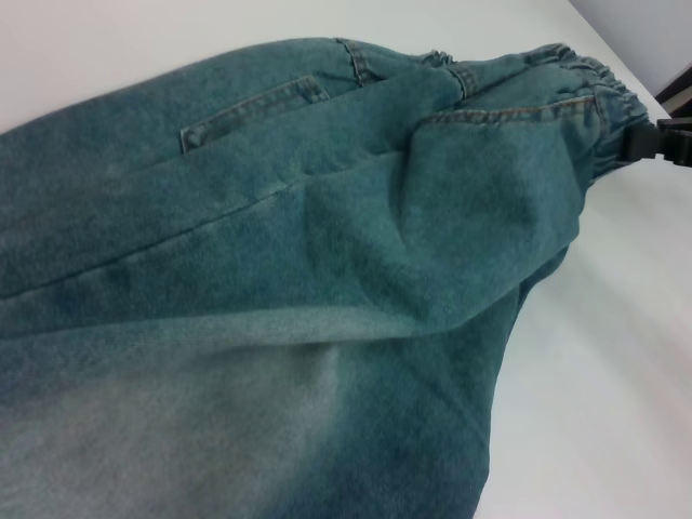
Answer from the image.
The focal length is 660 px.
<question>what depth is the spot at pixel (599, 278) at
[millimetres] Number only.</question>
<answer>435</answer>
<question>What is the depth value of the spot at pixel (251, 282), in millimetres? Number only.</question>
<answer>278</answer>
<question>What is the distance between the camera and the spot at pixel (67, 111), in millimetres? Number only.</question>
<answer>279</answer>
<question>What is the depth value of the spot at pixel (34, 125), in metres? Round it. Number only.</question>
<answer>0.27</answer>
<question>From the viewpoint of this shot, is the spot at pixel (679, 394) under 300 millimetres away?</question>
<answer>No.</answer>
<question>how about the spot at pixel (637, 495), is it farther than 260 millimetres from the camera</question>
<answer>Yes.</answer>
